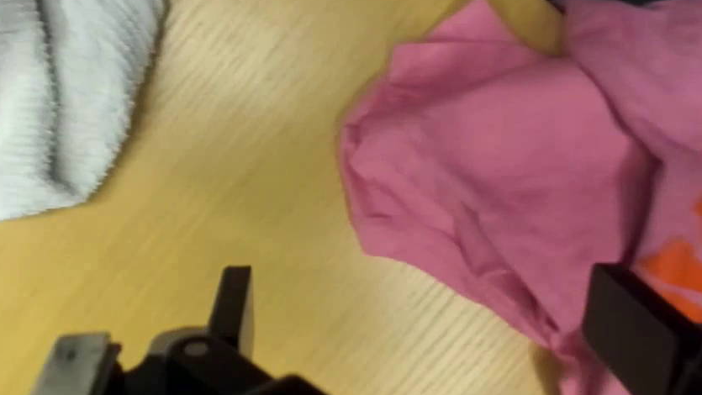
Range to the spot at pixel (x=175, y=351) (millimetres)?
110 millimetres from the camera.

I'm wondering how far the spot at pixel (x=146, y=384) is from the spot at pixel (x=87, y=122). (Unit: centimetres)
I'd say 20.8 centimetres.

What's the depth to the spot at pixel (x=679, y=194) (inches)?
I'd say 10.1 inches.

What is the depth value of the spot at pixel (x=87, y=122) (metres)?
0.284 metres.

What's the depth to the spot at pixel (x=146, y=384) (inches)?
4.3 inches from the camera.

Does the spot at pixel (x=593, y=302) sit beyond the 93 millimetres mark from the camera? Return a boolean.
True

